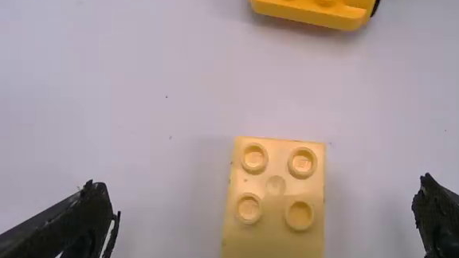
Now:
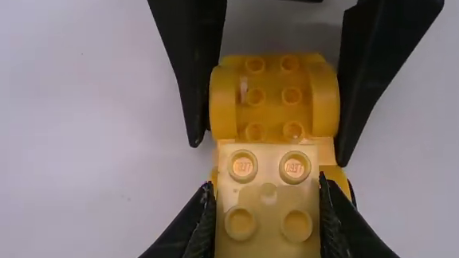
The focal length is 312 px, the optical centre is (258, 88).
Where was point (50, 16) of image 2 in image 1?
out of view
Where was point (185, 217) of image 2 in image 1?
on the gripper
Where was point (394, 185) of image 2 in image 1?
[435, 18]
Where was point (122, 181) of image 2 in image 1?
out of view
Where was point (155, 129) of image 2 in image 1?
out of view
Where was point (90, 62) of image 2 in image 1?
out of view
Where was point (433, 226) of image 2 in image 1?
out of view
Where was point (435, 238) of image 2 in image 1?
out of view
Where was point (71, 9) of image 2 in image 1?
out of view
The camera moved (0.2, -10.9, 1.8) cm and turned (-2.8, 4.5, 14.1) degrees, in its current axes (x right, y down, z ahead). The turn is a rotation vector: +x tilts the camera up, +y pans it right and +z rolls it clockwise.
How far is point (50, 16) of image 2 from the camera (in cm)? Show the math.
Match in image 1: out of view, so can't triangulate
Depth by eye ~ 19.3 cm
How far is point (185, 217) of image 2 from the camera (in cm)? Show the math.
Match in image 1: it moves with the camera, so can't triangulate
Depth by eye ~ 7.0 cm
